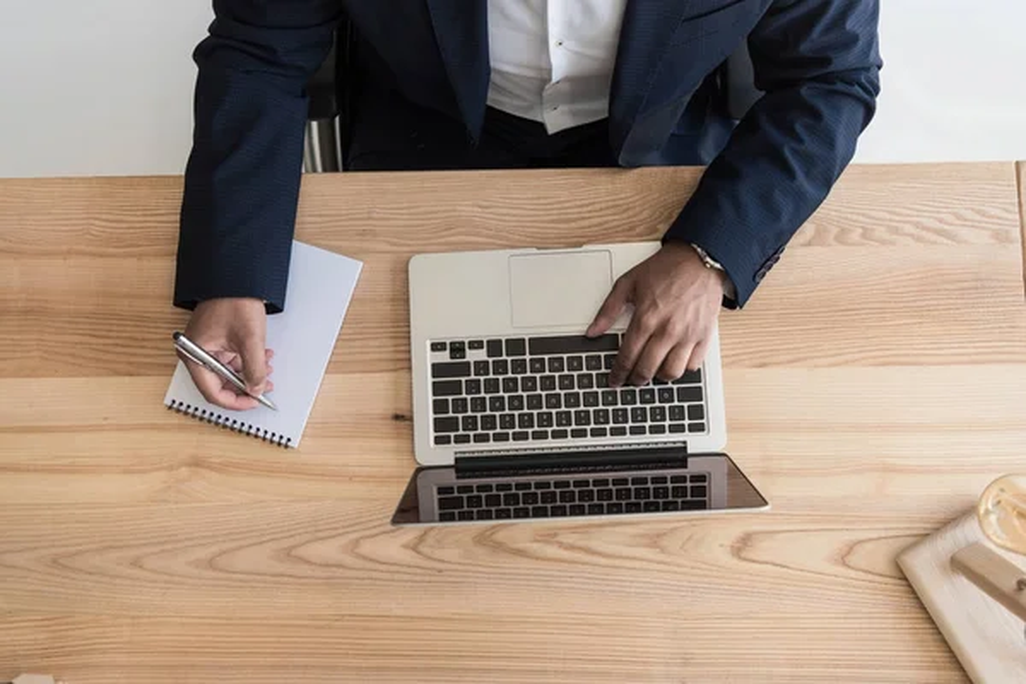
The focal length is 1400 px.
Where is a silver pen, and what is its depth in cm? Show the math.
Pixel: (214, 366)
Edges: (171, 336), (276, 409)
Span in pixels = sqrt((276 - 171)**2 + (409 - 336)**2) = 128 px
Physical span ~ 12.2 cm
Depth = focal length * physical span / span in pixels = 1400 * 12.2 / 128 = 133.4 cm
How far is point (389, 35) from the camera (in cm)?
143.6
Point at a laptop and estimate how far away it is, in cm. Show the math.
Pixel: (553, 397)
Edges: (412, 318), (765, 507)
Span in pixels = sqrt((765 - 412)**2 + (507 - 318)**2) = 400 px
Physical span ~ 39.3 cm
Depth = focal length * physical span / span in pixels = 1400 * 39.3 / 400 = 137.5 cm
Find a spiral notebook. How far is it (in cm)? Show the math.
Pixel: (289, 347)
Edges: (233, 430), (351, 259)
Span in pixels = sqrt((351 - 233)**2 + (430 - 259)**2) = 208 px
Physical span ~ 20.8 cm
Depth = focal length * physical span / span in pixels = 1400 * 20.8 / 208 = 140.0 cm
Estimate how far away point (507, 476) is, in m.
1.37
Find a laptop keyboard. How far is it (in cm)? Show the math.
Pixel: (549, 392)
Edges: (433, 385), (703, 406)
Span in pixels = sqrt((703 - 433)**2 + (406 - 385)**2) = 271 px
Physical span ~ 26.7 cm
Depth = focal length * physical span / span in pixels = 1400 * 26.7 / 271 = 137.9 cm
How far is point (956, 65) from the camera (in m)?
2.09
